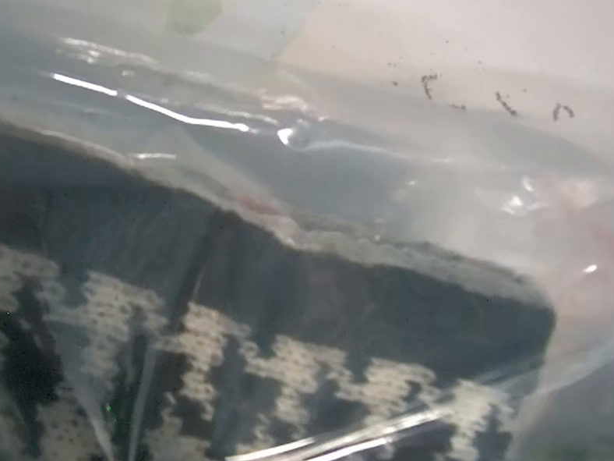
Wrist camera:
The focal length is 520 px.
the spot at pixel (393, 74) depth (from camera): 157 mm.
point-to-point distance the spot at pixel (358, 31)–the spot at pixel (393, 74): 15 mm.
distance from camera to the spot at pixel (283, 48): 136 mm.
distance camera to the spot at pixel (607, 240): 214 mm.
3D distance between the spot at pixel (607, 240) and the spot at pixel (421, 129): 85 mm.
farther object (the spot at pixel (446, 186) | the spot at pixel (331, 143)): The spot at pixel (446, 186).
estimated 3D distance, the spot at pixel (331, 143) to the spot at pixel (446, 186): 41 mm.
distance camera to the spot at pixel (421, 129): 164 mm.
